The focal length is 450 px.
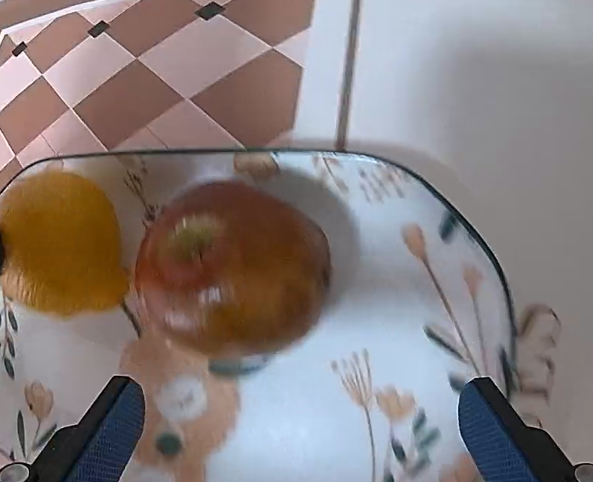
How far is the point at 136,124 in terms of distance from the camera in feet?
0.721

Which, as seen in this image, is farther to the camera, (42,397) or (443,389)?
(42,397)

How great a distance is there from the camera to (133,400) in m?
0.106

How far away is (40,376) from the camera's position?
0.644ft

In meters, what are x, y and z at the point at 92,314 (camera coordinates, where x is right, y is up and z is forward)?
(-0.098, -0.034, 0.196)

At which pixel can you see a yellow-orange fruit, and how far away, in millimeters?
(61, 240), 145 millimeters

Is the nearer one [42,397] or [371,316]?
[371,316]

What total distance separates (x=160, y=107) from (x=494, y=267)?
0.176 metres

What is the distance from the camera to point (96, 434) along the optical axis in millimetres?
84

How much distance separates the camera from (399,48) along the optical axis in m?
0.195

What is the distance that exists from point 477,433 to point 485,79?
0.155m

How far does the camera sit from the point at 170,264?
13.0 cm

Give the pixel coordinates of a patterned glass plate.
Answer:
(339, 464)

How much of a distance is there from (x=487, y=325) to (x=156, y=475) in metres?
0.148

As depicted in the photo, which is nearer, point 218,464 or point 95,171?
point 218,464

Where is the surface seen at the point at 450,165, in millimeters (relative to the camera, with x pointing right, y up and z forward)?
(65, 32, 180)

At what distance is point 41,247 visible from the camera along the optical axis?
5.64 inches

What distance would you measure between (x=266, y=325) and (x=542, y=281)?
0.374 ft

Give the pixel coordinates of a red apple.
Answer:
(234, 265)

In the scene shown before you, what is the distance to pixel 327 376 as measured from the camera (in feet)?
0.547
